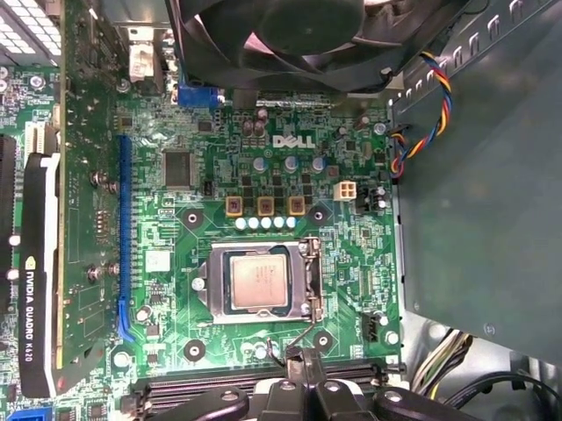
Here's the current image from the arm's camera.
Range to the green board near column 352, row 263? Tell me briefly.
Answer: Close to 21.5 centimetres.
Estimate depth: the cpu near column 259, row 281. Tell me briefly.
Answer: It's 19.9 centimetres away.
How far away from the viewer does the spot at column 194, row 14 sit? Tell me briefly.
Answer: That's 11.7 centimetres.
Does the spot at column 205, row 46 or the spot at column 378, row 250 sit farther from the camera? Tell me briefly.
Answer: It would be the spot at column 378, row 250.
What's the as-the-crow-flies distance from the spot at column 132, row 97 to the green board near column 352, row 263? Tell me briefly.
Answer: Best guess: 16.6 centimetres.
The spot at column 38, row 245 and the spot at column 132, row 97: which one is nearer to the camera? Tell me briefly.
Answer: The spot at column 38, row 245 is nearer.
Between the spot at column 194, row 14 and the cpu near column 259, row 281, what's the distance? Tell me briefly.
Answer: Somewhere around 13.5 centimetres.
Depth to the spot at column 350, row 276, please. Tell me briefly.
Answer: Close to 21.4 centimetres.
